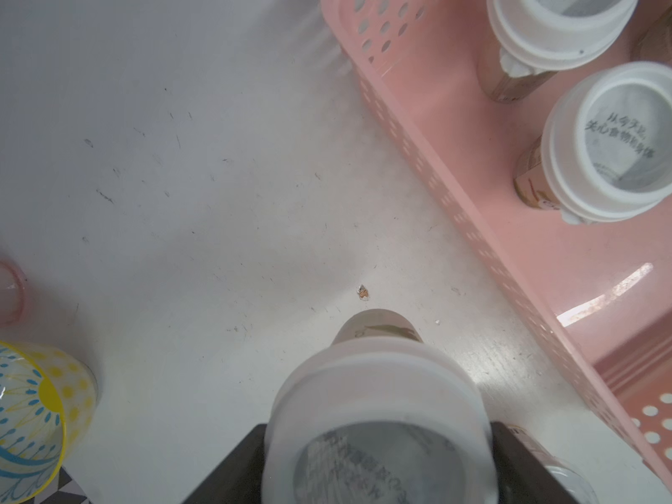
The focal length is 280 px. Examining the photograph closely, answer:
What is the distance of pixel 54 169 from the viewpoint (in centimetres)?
26.7

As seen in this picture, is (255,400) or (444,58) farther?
(255,400)

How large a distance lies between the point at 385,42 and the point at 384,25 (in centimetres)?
1.3

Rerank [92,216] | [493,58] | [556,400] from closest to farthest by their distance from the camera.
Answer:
[493,58] → [556,400] → [92,216]

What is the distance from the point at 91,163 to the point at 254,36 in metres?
0.170

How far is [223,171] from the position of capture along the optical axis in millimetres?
245

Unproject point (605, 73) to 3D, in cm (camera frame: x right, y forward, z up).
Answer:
(13.4, 13.3, 8.4)

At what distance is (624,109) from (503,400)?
7.94 inches

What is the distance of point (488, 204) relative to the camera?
213mm

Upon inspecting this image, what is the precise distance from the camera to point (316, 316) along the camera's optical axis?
23.9 cm

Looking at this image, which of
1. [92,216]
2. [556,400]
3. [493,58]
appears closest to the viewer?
[493,58]

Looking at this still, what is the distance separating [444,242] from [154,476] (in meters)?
0.330

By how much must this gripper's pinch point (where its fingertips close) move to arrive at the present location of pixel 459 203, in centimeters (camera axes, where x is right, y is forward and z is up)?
(5.5, 4.9, 7.8)

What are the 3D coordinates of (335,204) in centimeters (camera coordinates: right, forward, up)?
(0.2, 23.2, 3.5)

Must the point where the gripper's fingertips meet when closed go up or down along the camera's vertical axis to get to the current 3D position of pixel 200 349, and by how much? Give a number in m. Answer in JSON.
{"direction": "down", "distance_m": 0.026}

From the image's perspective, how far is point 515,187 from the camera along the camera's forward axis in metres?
0.208

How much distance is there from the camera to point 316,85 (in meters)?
0.231

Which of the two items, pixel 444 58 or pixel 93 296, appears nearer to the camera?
pixel 444 58

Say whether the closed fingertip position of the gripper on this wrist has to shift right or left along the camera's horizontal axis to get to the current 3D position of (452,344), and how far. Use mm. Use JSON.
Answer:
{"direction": "right", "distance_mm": 88}

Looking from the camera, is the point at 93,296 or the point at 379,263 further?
the point at 93,296

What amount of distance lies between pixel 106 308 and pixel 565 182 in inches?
14.02

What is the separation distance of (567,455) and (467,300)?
0.151m

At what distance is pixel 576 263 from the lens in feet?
0.669

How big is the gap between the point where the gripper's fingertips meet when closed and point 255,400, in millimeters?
190

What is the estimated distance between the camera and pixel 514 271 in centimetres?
13.8

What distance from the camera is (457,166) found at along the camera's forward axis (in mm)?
216

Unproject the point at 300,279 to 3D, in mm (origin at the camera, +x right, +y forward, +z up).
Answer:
(-28, 239, -22)
